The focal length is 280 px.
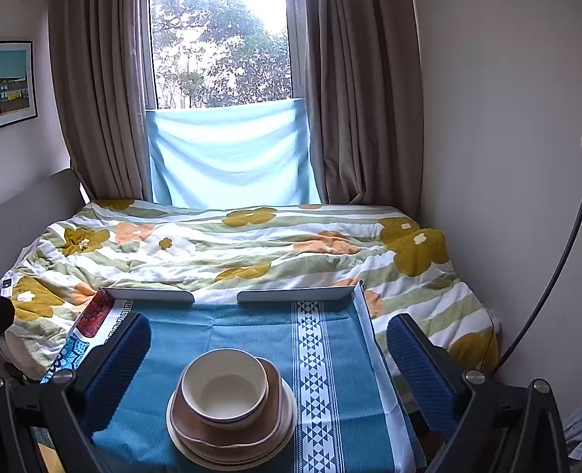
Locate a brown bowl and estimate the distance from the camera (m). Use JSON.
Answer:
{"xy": [266, 410], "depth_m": 0.319}

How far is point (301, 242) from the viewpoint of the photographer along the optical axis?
3.938ft

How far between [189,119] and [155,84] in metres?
0.34

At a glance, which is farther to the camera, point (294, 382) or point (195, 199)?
point (195, 199)

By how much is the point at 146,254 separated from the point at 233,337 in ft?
2.71

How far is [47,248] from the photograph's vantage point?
941mm

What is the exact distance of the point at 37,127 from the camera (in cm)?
106.8

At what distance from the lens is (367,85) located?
4.298 ft

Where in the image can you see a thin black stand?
[565,258]

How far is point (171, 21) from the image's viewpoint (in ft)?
4.11

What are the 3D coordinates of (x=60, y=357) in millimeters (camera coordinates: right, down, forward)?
(-496, 270, 416)

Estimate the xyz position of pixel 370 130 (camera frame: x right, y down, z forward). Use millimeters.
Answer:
(449, -581, 1438)

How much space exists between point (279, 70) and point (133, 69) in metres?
0.87

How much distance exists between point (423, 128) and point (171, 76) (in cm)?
154.4

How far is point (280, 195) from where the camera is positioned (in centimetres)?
179.1

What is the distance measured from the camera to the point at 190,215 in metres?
1.53

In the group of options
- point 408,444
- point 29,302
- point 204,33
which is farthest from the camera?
point 204,33

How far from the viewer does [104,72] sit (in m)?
1.15

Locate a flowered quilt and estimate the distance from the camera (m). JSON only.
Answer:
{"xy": [220, 245], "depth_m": 1.227}

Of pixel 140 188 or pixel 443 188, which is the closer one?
pixel 443 188

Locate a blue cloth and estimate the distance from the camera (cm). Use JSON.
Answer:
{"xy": [220, 327], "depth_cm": 56.5}

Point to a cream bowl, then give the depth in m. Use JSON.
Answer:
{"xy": [225, 387], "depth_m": 0.365}
